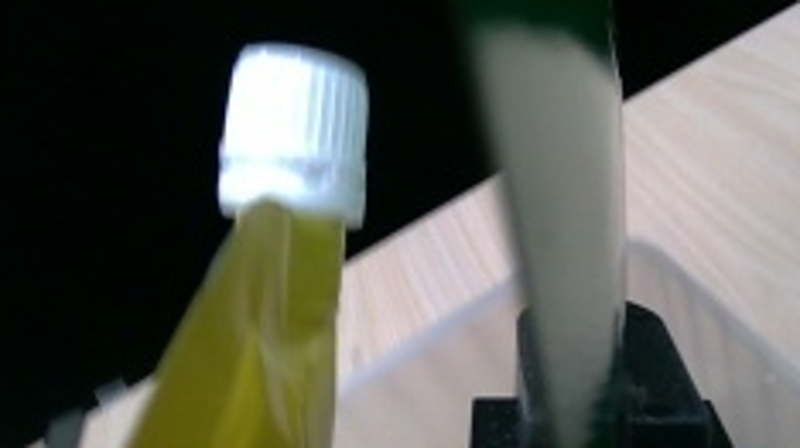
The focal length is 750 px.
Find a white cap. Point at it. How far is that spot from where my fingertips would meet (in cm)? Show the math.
Where the fingertips would meet: at (567, 345), depth ≈ 11.2 cm
White cap: at (295, 128), depth ≈ 9.8 cm
Ahead = object depth - fingertip depth = 9.8 - 11.2 = -1.4 cm
Right of the fingertips ≈ -3.7 cm
Down from the fingertips ≈ -2.9 cm
Total distance = √(ahead² + right² + down²) = √((-1.4)² + (-3.7)² + (-2.9)²) = 4.9 cm
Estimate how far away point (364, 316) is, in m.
0.373
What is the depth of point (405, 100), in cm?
85.2
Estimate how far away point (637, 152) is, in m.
0.379
